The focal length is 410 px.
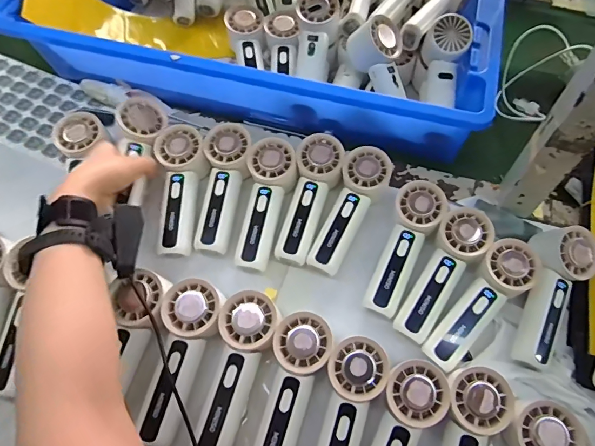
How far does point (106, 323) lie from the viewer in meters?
0.353

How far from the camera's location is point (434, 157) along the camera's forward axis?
1.819 feet

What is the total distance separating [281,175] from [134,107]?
7.90 inches

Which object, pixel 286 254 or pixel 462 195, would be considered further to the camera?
pixel 462 195

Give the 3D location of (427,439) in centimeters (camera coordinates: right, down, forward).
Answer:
(12.9, 21.5, 39.9)

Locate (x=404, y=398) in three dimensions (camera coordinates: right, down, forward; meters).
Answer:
(0.101, 0.165, 0.379)

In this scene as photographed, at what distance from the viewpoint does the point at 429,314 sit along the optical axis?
0.433m

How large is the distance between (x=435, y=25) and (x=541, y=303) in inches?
14.31

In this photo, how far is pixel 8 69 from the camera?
2.170 feet

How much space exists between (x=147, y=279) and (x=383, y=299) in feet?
0.809

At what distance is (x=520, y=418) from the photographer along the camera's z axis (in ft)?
1.216

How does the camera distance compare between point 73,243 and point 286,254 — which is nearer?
point 73,243

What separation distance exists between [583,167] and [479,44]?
212mm

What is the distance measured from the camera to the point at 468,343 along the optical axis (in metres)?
0.416

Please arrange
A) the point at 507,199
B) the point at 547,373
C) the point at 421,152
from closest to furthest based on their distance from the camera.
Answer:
the point at 547,373 → the point at 507,199 → the point at 421,152

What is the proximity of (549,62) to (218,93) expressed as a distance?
20.32 inches

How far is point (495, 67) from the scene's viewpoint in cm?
47.8

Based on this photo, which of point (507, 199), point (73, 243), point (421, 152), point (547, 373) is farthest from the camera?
point (421, 152)

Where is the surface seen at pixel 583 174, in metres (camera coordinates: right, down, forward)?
(0.377, -0.064, 0.510)

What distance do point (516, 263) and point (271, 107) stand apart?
1.200 feet

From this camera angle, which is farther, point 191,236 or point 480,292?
point 191,236

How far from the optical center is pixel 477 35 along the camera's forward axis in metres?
0.513

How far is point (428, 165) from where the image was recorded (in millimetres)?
560
